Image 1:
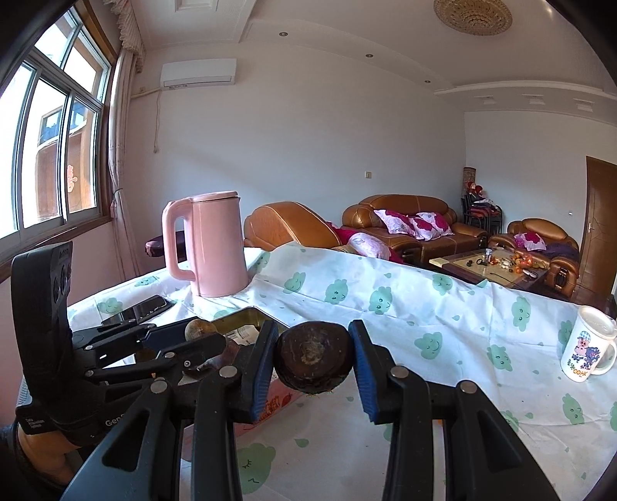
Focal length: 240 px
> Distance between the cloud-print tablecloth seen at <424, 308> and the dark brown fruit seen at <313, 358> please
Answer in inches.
14.2 inches
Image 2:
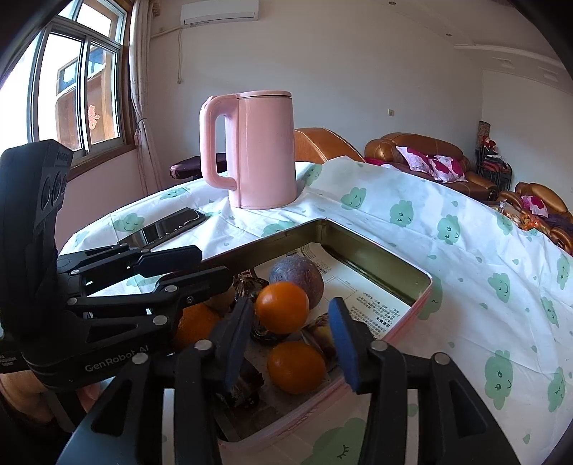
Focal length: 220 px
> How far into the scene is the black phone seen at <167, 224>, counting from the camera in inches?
13.1 inches
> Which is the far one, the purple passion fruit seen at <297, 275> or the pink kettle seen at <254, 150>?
the pink kettle
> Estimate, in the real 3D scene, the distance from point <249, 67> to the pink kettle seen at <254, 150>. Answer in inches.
86.0 inches
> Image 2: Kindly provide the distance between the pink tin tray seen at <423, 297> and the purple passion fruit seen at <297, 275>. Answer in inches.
4.1 inches
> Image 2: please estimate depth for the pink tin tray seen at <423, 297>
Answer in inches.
5.7 inches
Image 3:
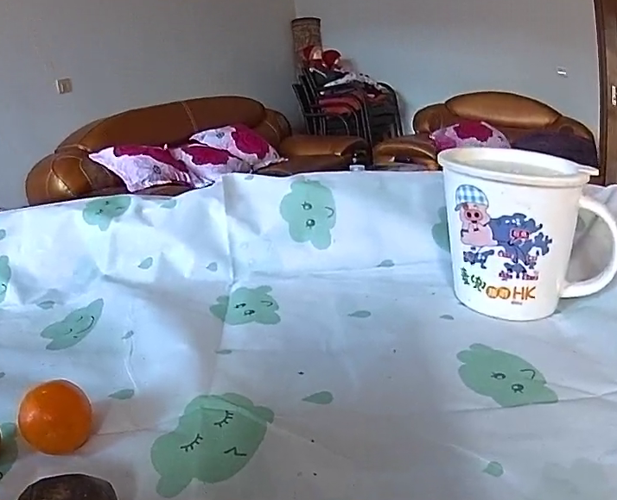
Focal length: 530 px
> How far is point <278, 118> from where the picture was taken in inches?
156.8 inches
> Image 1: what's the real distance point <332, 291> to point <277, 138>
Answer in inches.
93.0 inches
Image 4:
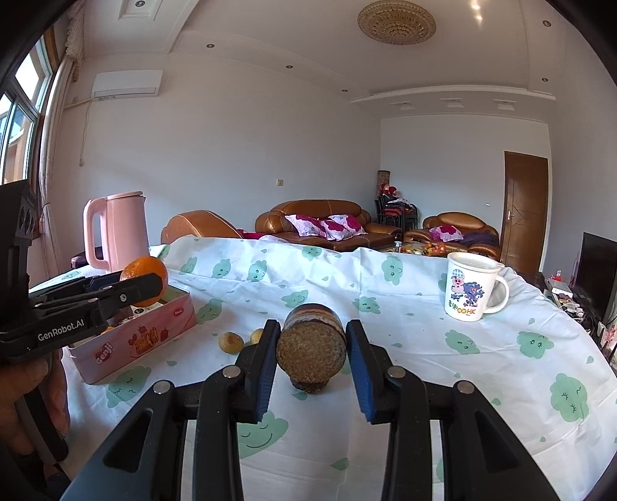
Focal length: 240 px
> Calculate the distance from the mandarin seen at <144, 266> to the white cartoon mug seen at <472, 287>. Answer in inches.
16.1 inches
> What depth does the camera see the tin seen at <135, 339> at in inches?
8.5 inches
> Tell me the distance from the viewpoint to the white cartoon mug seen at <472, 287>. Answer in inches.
11.8 inches
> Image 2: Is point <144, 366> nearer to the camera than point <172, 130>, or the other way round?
point <144, 366>
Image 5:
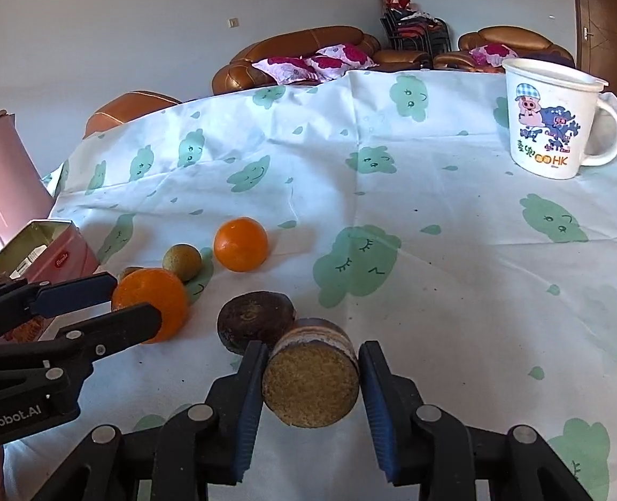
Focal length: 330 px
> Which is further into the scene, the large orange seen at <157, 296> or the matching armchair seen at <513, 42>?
the matching armchair
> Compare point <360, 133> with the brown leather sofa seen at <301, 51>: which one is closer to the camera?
point <360, 133>
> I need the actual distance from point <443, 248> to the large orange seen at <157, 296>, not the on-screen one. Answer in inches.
6.6 inches
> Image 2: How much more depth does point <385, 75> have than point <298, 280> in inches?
70.7 inches
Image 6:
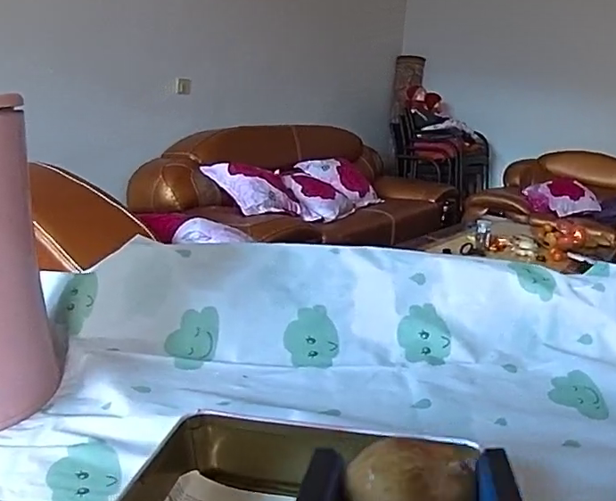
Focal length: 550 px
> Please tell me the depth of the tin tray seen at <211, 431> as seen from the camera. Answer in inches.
10.5 inches
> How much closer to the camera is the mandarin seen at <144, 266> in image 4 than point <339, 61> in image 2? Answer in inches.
65.1 inches
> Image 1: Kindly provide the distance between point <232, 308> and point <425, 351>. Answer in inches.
13.3 inches
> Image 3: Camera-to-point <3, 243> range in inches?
17.1 inches
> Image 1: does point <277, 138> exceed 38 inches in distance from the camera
yes
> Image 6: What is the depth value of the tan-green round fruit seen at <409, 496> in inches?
3.8 inches
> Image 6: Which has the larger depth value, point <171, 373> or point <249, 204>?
point <249, 204>
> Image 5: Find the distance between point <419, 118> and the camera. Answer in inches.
13.0 inches
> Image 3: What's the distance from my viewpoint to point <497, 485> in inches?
7.1 inches
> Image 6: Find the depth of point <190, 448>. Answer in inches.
10.3 inches
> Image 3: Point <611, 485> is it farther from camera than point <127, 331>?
no
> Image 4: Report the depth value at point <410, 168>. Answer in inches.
161.8 inches
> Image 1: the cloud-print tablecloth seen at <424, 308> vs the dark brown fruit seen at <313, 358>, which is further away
the cloud-print tablecloth
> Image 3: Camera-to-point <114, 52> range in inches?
121.3 inches
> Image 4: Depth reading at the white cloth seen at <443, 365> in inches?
9.0 inches
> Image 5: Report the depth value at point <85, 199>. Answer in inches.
16.0 inches
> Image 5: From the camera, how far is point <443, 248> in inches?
7.4 inches
